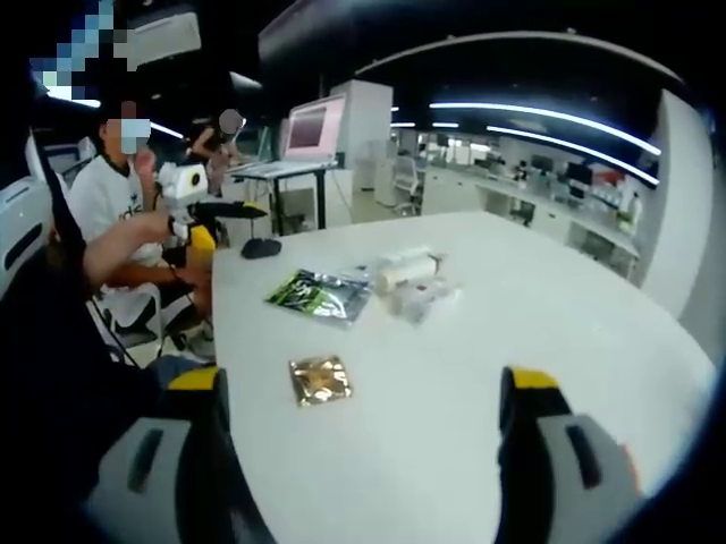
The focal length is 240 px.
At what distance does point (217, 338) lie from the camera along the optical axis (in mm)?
283

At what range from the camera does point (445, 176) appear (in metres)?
2.72

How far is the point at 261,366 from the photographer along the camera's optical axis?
25.3cm

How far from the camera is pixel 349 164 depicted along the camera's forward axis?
443.7 centimetres

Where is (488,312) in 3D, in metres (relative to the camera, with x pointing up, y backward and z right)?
(-0.074, -0.360, 0.215)

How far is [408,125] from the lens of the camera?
4652 mm

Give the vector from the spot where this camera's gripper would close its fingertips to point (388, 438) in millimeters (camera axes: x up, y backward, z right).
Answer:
(-106, -57, 14)

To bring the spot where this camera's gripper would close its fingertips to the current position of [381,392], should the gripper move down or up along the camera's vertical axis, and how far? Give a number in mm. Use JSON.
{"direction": "down", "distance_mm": 79}

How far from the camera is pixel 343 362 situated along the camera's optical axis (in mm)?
270

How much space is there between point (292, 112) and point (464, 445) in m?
1.11

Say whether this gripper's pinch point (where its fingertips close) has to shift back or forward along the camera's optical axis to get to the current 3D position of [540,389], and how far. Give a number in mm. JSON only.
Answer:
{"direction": "back", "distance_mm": 58}

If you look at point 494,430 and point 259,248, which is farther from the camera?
point 259,248

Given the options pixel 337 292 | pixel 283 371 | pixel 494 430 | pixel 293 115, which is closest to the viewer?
pixel 494 430

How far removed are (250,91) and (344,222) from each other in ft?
4.85

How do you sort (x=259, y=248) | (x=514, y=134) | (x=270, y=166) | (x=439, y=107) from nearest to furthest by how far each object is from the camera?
(x=259, y=248), (x=270, y=166), (x=514, y=134), (x=439, y=107)

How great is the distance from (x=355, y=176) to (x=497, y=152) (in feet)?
9.97

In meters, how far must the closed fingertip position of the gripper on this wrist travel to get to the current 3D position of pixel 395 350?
0.17

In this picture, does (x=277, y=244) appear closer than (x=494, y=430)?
No

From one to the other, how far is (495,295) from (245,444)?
457mm

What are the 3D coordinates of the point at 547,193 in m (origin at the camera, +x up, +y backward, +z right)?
(1.463, -3.407, 3.590)

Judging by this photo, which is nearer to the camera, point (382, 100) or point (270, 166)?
point (270, 166)

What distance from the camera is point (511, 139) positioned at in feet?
11.98

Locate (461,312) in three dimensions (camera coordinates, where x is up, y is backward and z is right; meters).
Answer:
(-0.071, -0.361, 0.162)

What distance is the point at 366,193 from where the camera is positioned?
471.5cm

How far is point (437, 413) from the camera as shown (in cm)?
20.8

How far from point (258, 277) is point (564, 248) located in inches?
41.44

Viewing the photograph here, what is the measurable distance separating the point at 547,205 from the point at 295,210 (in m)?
2.51
